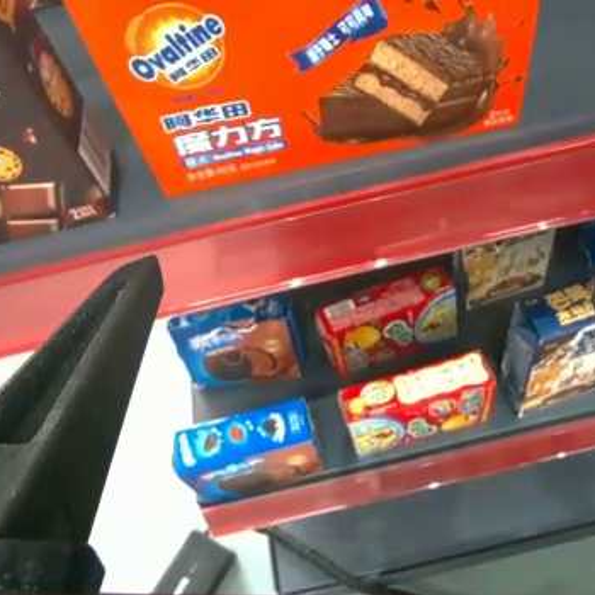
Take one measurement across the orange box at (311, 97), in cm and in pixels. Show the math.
Actual size ≈ 17.5 cm
Endpoints: (114, 97), (522, 97)
Apparent size = 522 − 114 = 408 px
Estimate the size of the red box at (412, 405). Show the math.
Actual size ≈ 15.3 cm
Endpoints: (347, 424), (496, 381)
Apparent size = √((496 − 347)² + (424 − 381)²) = 155 px
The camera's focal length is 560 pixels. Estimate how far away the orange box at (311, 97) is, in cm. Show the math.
Depth = focal length × actual size ÷ apparent size = 560 × 17.5 ÷ 408 = 24.0 cm
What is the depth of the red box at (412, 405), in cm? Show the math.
Depth = focal length × actual size ÷ apparent size = 560 × 15.3 ÷ 155 = 55.3 cm
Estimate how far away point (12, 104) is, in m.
0.209
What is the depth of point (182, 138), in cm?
24.0
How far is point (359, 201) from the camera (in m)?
0.253
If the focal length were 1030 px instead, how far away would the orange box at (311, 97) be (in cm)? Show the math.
Depth = focal length × actual size ÷ apparent size = 1030 × 17.5 ÷ 408 = 44.2 cm
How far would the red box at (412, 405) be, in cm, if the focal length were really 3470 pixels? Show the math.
Depth = focal length × actual size ÷ apparent size = 3470 × 15.3 ÷ 155 = 342.5 cm
